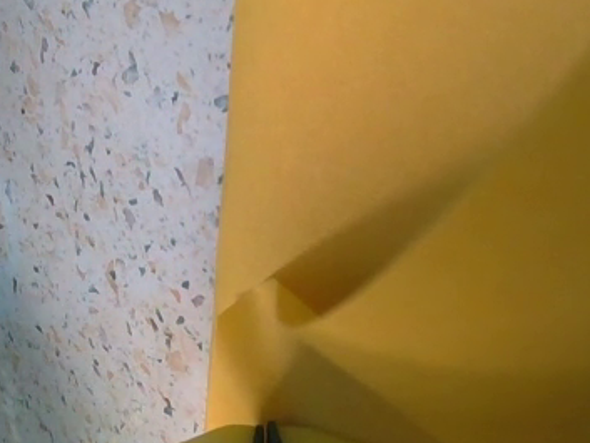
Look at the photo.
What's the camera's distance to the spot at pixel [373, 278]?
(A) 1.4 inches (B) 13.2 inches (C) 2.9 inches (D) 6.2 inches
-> C
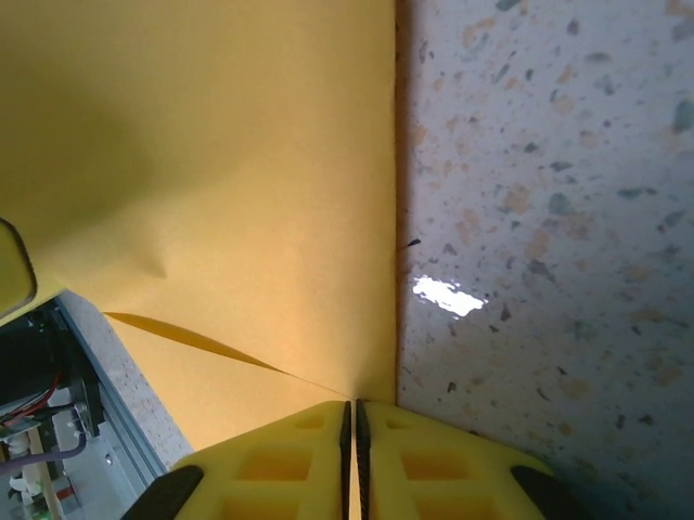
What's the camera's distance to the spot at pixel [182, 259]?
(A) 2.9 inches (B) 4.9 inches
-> B
